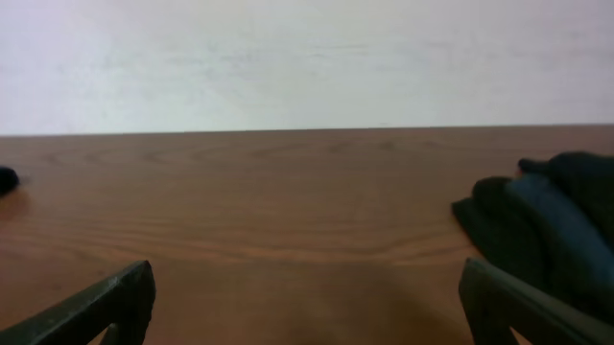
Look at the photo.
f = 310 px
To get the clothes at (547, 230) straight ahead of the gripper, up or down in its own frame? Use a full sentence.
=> In gripper coordinates, pointing straight at the clothes at (547, 230) requires the gripper to move down.
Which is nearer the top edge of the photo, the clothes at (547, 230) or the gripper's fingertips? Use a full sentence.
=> The clothes at (547, 230) is closer to the top edge than the gripper's fingertips.
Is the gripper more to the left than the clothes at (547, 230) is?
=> Yes
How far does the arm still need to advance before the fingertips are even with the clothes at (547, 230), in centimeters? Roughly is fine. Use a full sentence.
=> Depth-wise, along the approach, the clothes at (547, 230) lie in front of the fingers by 19 centimetres.
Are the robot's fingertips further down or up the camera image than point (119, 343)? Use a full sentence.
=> In the camera image, the robot's fingertips appear further up.
